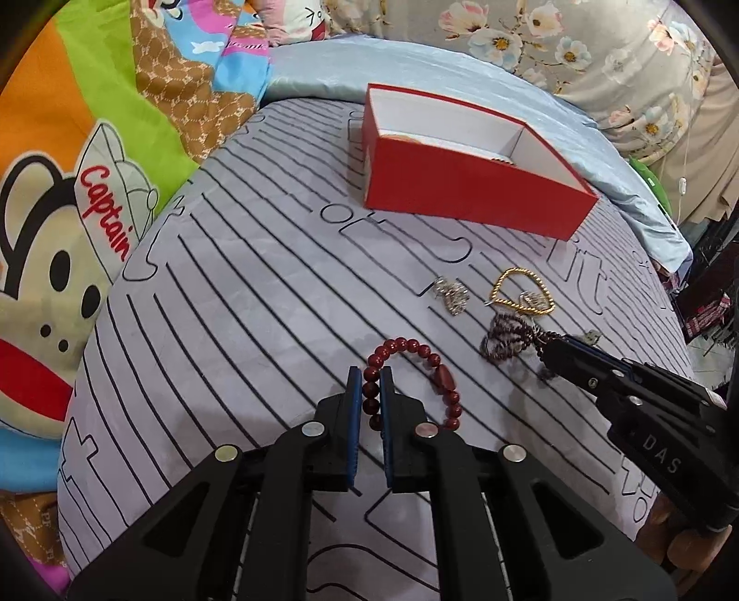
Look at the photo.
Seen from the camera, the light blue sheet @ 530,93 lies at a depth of 71 cm.
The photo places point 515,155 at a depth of 33 cm.
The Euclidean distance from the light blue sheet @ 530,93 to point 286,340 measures 115 cm.
